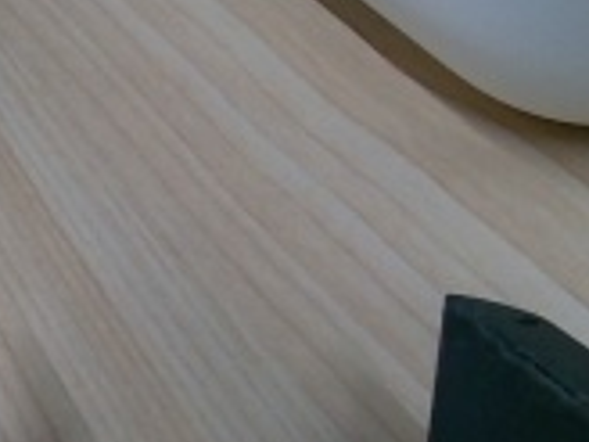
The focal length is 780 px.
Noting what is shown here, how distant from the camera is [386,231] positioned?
0.131 meters

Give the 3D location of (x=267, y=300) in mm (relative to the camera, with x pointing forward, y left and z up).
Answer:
(121, 4, -12)

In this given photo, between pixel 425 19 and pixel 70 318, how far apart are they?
0.077 metres

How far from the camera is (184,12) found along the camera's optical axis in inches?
6.21

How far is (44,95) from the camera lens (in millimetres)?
141

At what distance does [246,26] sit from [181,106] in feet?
0.080

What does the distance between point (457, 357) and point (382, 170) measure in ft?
0.187

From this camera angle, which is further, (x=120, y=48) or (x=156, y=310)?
(x=120, y=48)

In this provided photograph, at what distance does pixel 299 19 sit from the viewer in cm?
16.0

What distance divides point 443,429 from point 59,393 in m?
0.052

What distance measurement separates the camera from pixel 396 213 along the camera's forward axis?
0.438ft

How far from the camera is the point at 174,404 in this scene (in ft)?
0.355

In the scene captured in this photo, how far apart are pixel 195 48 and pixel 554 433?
0.104 meters

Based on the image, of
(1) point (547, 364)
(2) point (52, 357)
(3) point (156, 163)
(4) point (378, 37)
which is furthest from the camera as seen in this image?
(4) point (378, 37)

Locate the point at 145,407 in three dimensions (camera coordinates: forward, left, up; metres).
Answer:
(0.107, 0.021, -0.026)

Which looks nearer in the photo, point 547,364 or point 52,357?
point 547,364

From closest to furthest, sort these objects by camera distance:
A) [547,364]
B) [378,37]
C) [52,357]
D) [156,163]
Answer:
[547,364] → [52,357] → [156,163] → [378,37]

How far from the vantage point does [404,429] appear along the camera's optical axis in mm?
111

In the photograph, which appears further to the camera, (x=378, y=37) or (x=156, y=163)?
(x=378, y=37)

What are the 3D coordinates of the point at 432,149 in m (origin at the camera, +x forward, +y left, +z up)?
(0.143, -0.023, 0.012)

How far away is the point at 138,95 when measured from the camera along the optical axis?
0.143 meters

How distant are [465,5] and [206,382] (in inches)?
2.83

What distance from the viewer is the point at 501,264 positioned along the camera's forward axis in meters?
0.130
